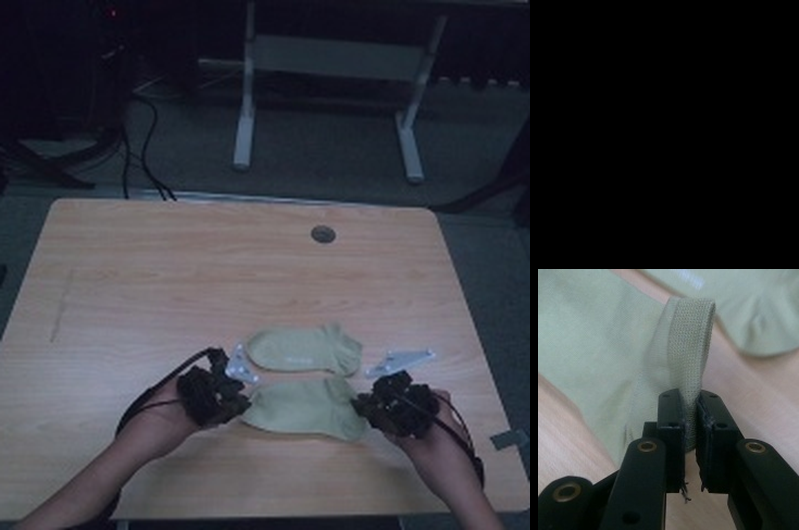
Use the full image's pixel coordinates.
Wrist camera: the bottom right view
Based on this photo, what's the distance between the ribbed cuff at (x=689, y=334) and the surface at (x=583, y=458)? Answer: 9.8 centimetres
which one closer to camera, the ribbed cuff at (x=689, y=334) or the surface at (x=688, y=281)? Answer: the ribbed cuff at (x=689, y=334)
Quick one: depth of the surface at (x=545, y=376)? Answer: 15.6 centimetres
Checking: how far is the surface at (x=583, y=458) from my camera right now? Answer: 14.2 centimetres
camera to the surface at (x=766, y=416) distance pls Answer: 14.8 centimetres
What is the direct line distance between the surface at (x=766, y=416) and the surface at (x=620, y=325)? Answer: 11.6 centimetres
